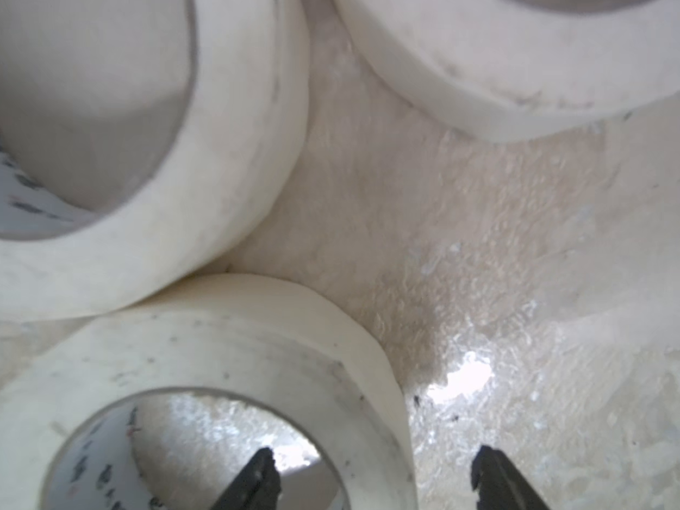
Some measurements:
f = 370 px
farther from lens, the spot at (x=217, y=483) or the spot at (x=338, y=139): The spot at (x=217, y=483)
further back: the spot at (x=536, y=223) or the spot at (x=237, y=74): The spot at (x=536, y=223)
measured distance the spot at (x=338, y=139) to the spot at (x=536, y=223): 6.8 centimeters
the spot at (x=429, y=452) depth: 12.9 centimeters
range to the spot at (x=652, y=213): 10.9 centimeters
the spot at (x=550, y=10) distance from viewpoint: 7.1 centimeters
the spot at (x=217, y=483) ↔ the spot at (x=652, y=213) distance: 17.4 centimeters
